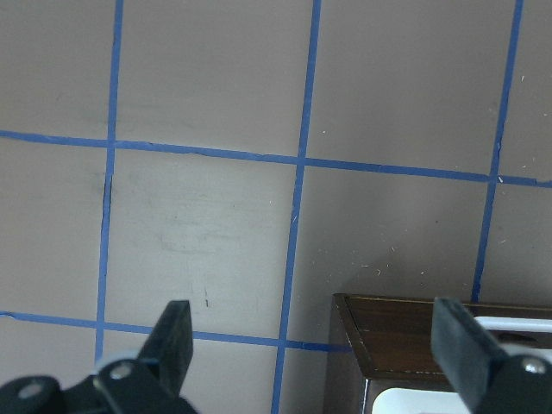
How far is the point at (3, 235) from where the picture was taken? I need it in inches.

Roughly 20.4 in from the viewpoint.

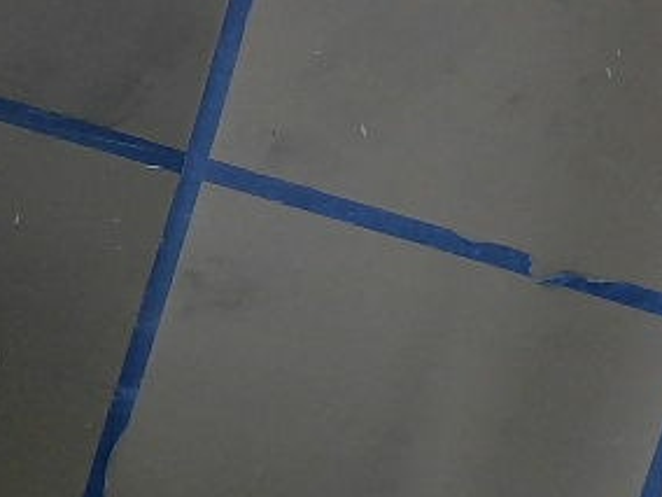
How far is the point at (476, 278) from where the picture was taken? I need it in inches.

Roughly 18.8 in from the viewpoint.

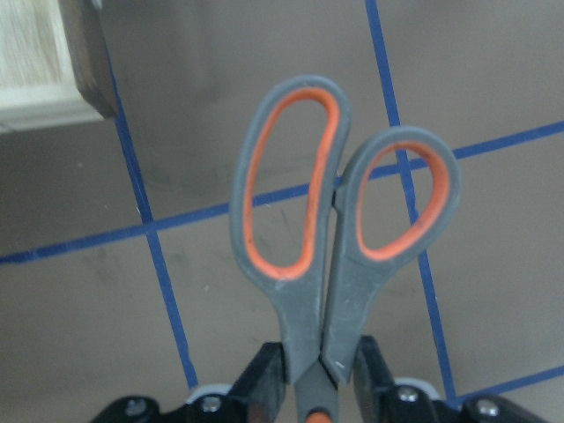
How far is the point at (214, 122) from where the picture was taken? I need it in inches.

Roughly 14.2 in from the viewpoint.

